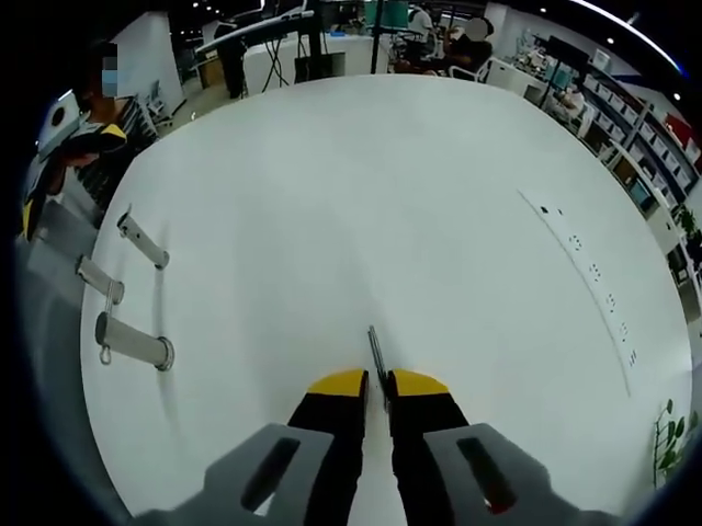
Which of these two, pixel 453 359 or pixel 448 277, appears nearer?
pixel 453 359

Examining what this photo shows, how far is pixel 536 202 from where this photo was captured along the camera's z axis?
21.2 cm

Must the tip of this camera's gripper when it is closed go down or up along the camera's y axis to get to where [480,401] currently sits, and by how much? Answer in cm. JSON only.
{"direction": "down", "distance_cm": 2.3}

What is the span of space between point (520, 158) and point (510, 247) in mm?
194

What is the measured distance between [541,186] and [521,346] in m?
0.225

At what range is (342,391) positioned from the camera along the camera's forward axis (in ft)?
0.297

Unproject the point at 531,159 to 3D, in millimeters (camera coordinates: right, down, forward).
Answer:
(256, -169, 265)

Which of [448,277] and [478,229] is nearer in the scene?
[448,277]

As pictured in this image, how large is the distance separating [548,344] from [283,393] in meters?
0.194

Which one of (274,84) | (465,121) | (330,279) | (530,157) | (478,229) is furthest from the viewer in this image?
(274,84)

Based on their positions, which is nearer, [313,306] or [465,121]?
[313,306]

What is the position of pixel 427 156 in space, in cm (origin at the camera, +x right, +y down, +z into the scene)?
(6.7, -12.4, 23.2)

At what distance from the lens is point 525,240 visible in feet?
0.596

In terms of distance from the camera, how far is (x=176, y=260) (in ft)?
0.509

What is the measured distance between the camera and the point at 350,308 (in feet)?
0.476

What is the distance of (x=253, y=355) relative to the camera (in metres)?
0.126

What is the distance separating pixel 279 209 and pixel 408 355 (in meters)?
0.151

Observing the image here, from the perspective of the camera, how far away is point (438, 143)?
24.9cm

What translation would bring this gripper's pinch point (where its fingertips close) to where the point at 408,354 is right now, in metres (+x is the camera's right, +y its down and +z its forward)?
(0.021, -0.009, 0.007)

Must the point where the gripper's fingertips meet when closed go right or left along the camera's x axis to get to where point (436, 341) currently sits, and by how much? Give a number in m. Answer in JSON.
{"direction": "right", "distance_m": 0.040}

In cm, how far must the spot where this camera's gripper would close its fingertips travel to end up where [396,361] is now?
1.6

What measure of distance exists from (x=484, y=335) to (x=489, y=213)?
11.8 centimetres

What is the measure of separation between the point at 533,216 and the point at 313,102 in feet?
1.180

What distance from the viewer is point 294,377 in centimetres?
12.2

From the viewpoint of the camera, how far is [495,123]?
317mm

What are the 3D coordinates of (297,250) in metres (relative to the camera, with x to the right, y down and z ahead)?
(-0.050, -0.013, 0.164)

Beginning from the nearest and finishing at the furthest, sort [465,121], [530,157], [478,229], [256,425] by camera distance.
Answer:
[256,425] → [478,229] → [530,157] → [465,121]
